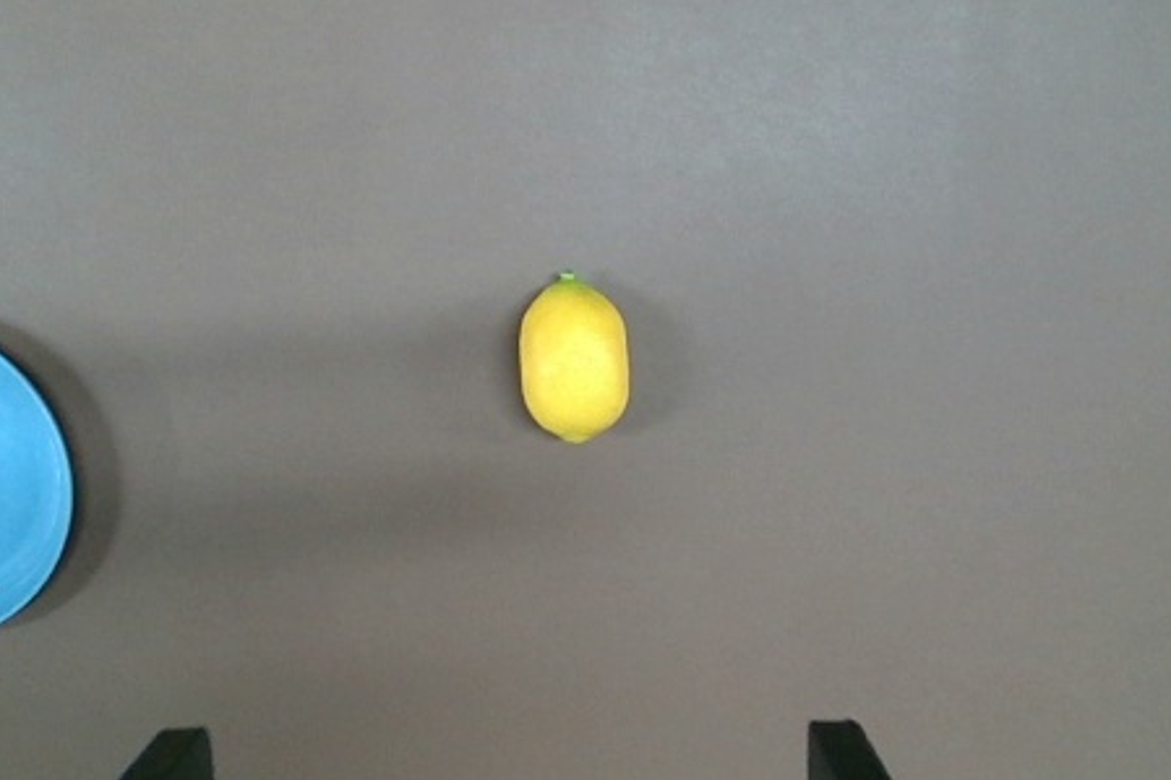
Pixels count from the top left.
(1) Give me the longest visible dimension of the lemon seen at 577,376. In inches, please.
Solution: 3.6
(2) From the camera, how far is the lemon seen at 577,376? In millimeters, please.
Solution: 533
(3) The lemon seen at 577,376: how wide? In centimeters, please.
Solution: 5.8
